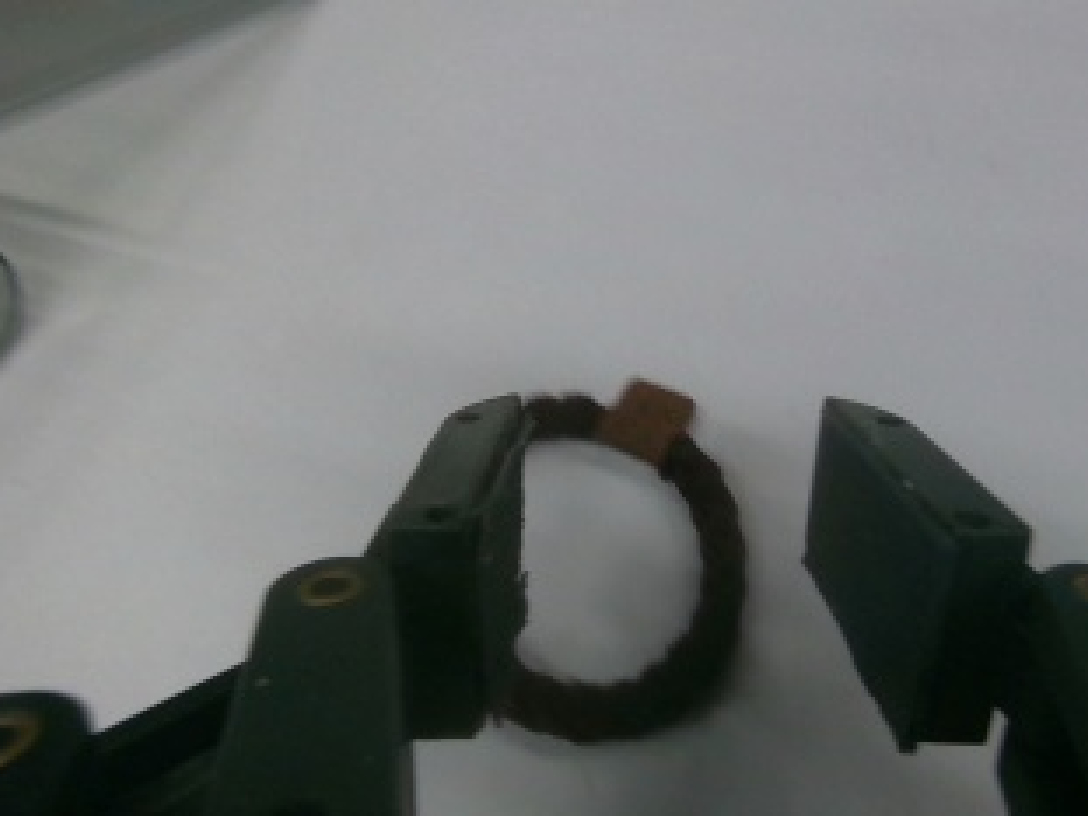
Q: Estimate depth: the small brown tag at 648,418. Roughly is fine.
A: Close to 0.14 meters.
